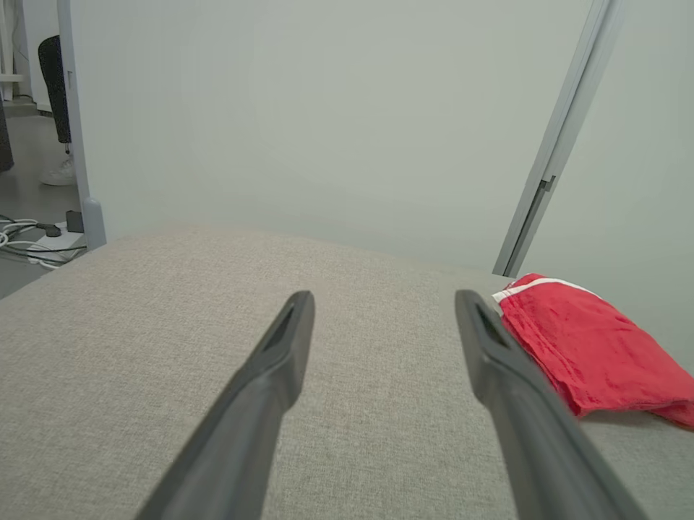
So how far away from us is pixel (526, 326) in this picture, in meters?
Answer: That's 0.332 meters.
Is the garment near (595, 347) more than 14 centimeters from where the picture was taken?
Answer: yes
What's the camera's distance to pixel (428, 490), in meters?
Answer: About 0.206 meters from the camera.
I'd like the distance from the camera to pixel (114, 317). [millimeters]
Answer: 319 millimeters.
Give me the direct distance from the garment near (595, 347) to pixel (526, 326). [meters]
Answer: ~0.064 meters
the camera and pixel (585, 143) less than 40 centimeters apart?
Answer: no
